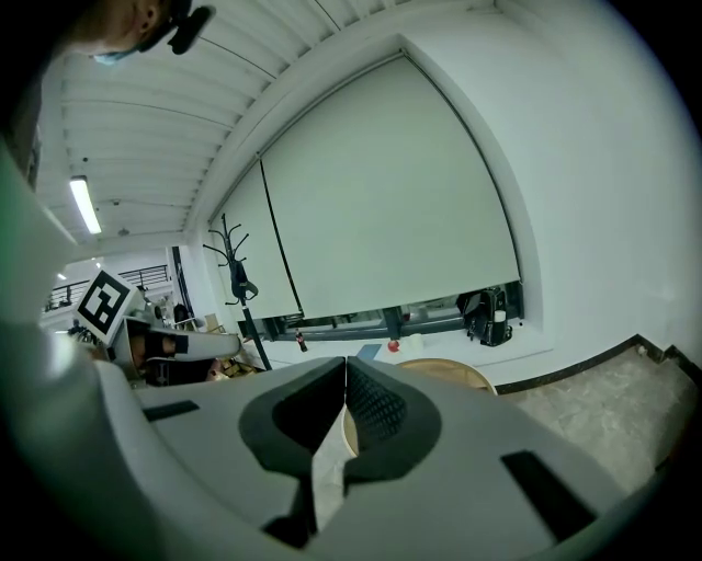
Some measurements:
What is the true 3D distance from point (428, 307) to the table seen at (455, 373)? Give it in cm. 83.9 cm
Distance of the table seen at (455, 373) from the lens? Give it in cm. 65.3 cm
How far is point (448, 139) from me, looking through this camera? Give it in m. 0.744 m
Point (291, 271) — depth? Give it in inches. 59.9 in
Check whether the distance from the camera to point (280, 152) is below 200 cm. yes
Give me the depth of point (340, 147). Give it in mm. 1064 mm
